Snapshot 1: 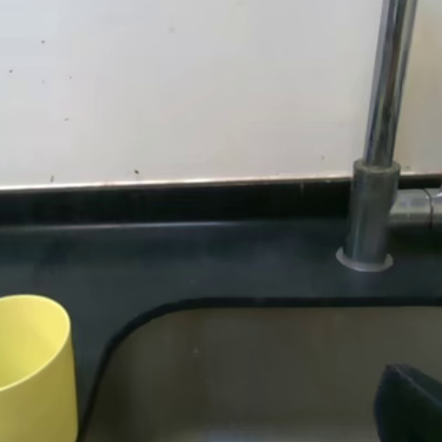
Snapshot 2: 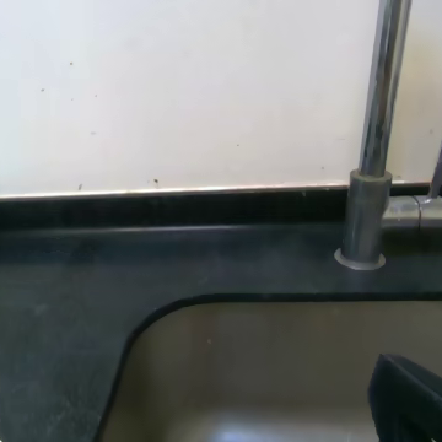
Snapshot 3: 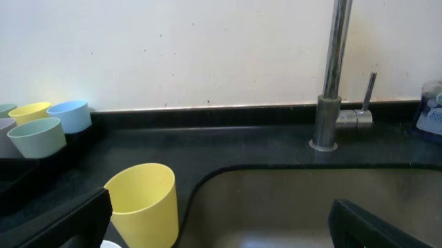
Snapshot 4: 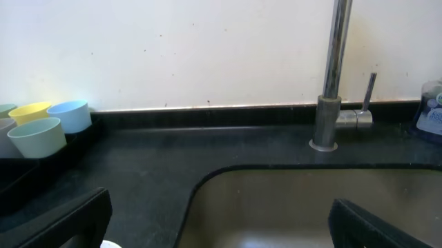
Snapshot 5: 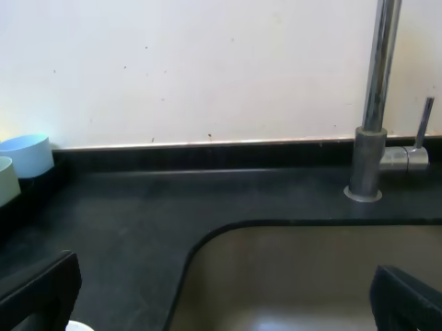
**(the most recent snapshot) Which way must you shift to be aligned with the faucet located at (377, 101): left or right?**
Right

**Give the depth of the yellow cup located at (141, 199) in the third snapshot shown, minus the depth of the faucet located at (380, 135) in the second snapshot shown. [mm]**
-82 millimeters

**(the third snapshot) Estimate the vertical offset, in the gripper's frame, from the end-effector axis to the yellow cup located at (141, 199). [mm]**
Down by 131 millimeters

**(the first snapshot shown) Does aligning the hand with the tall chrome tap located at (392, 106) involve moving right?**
Yes

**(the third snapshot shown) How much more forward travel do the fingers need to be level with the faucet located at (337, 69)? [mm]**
Approx. 276 millimeters

